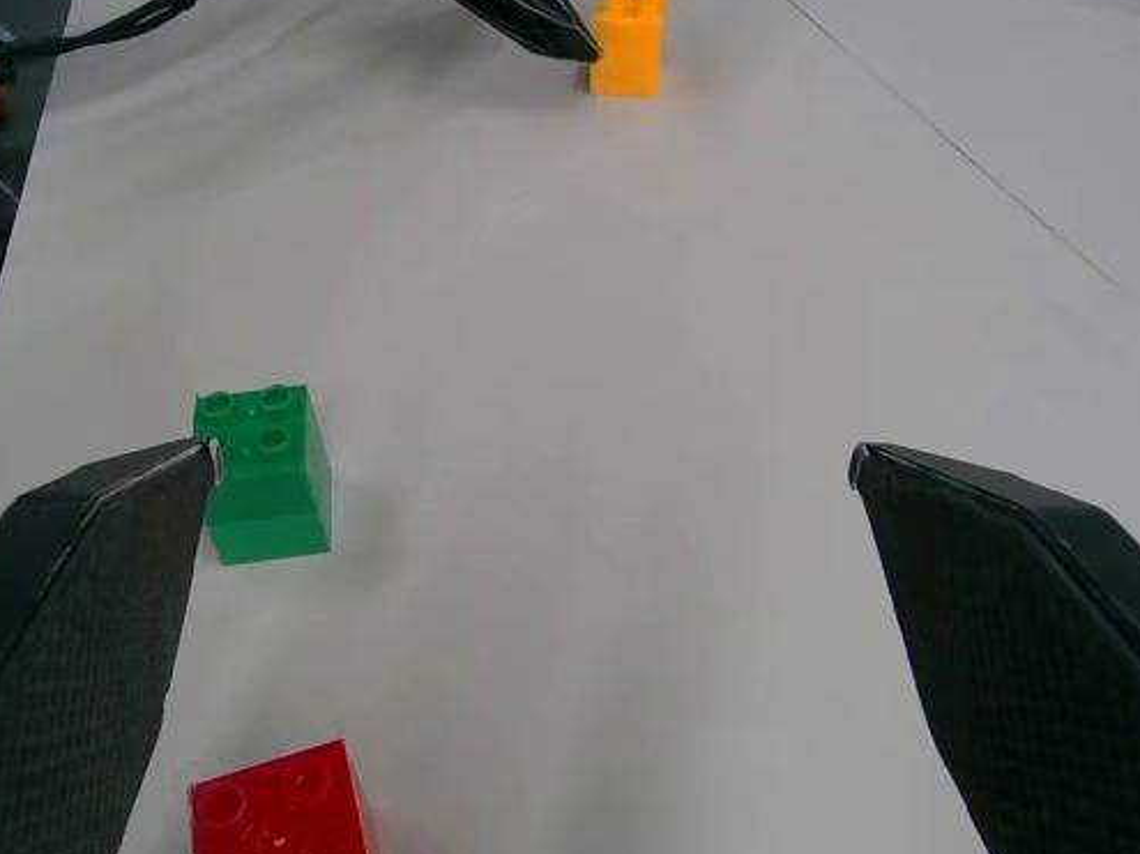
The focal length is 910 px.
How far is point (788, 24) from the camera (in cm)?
45.3
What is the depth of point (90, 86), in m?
0.454
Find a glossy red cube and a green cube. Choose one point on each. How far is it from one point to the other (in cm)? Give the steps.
Glossy red cube: at (279, 827), depth ≈ 15.6 cm
Green cube: at (270, 502), depth ≈ 22.7 cm
Difference in the image plane ≈ 5.1 cm
Depth difference = 22.7 - 15.6 = 7.1 cm
Distance = sqrt(difference in the image plane^2 + depth difference^2) = sqrt(5.1^2 + 7.1^2) = 8.7 cm
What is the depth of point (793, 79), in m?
0.415
